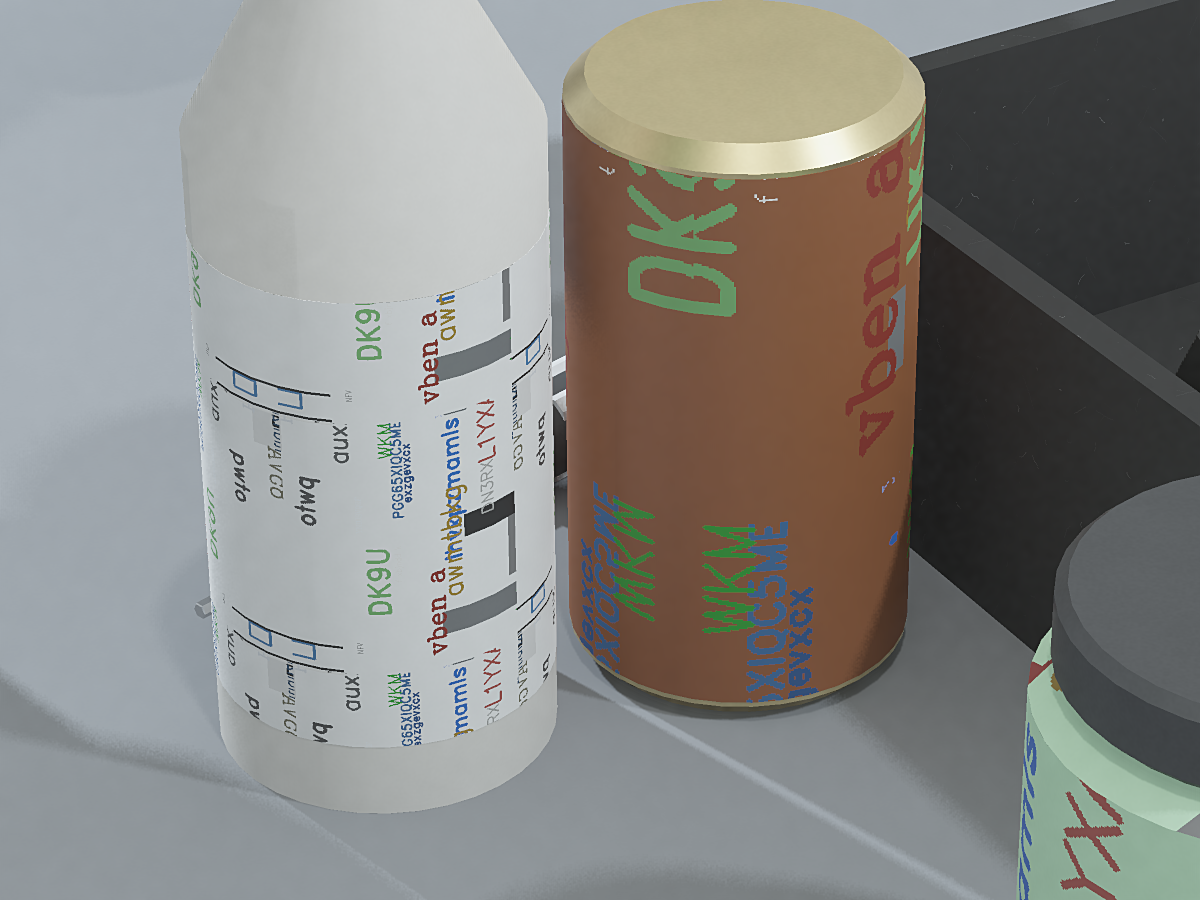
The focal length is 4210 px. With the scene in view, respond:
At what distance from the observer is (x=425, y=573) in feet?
2.46

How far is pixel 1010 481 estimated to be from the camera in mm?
810

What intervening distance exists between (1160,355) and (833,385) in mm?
165

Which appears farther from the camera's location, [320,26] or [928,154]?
[928,154]

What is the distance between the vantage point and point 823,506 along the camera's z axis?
778 mm

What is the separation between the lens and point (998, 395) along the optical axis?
80.5 cm

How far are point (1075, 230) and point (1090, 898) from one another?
294 mm

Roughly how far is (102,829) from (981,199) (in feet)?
0.79

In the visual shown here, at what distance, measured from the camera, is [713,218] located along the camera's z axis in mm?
743

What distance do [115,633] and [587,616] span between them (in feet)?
0.31

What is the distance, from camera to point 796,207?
0.74 metres

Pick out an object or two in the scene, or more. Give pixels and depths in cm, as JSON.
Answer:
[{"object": "can", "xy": [741, 349], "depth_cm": 75.7}]

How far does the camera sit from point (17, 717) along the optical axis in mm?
804

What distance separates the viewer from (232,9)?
1.07 m

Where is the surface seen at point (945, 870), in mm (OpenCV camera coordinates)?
(62, 76, 761)

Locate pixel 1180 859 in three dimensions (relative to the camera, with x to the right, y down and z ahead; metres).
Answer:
(0.086, 0.061, 0.625)

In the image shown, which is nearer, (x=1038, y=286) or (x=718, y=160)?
(x=718, y=160)

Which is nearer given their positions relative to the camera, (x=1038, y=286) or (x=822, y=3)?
(x=1038, y=286)
